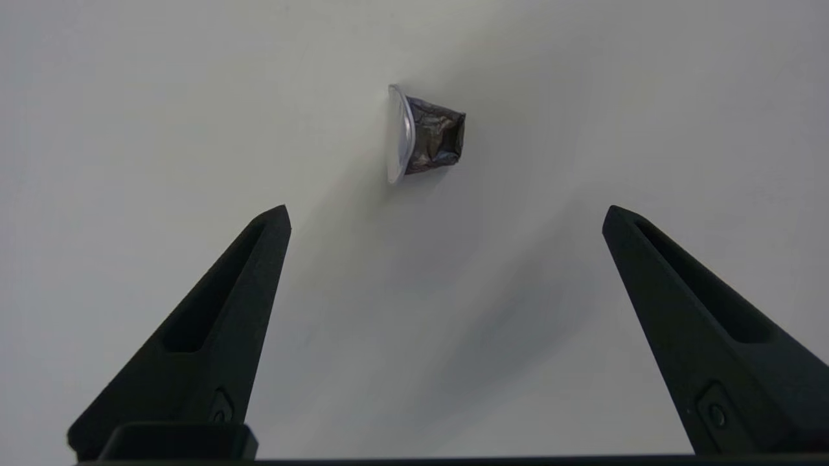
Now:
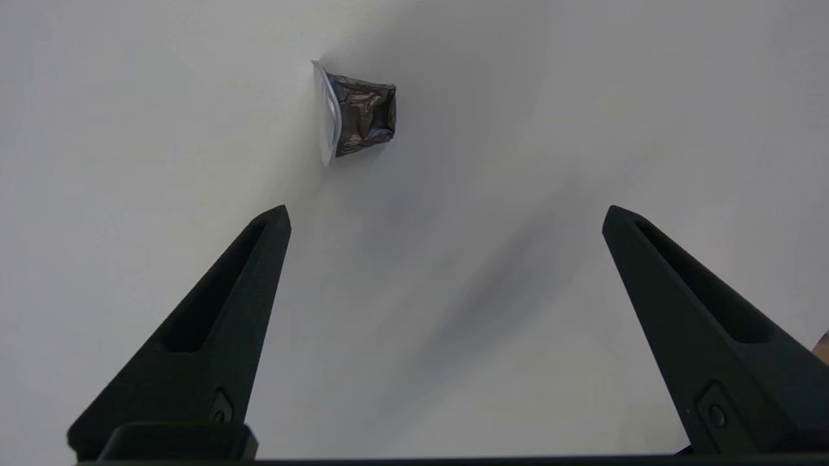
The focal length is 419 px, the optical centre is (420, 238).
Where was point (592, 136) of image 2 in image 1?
[655, 175]
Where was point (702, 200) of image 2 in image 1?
[768, 248]
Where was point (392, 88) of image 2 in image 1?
[463, 114]
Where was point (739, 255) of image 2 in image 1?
[809, 311]
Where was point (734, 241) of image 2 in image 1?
[803, 295]
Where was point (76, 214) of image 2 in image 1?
[147, 216]
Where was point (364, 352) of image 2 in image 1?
[403, 382]
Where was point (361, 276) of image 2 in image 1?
[409, 300]
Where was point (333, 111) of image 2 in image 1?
[408, 131]
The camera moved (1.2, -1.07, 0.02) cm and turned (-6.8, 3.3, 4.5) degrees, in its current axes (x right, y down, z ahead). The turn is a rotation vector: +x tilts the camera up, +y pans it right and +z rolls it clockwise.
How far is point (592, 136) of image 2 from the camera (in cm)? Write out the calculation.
Same point in image 1: (655, 175)
Lens distortion: small
Without the rotation = (655, 175) rotated by (6.8, -3.3, -4.5) degrees = (623, 108)
Parallax in x = 623 - 592 = 31 px
Pixels from centre = 623 - 420 = 203 px
Depth = (focal length × move right - pixels from centre × move ahead) / parallax = (419 × 1.2 - 203 × 0.02) / 31 = (502.8 - 4.06) / 31 = 498.74 / 31 = 16.1 cm
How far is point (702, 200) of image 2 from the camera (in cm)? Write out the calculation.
Same point in image 1: (768, 248)
Lens distortion: small
Without the rotation = (768, 248) rotated by (6.8, -3.3, -4.5) degrees = (729, 173)
Parallax in x = 729 - 702 = 27 px
Pixels from centre = 729 - 420 = 309 px
Depth = (focal length × move right - pixels from centre × move ahead) / parallax = (419 × 1.2 - 309 × 0.02) / 27 = (502.8 - 6.18) / 27 = 496.62 / 27 = 18.4 cm
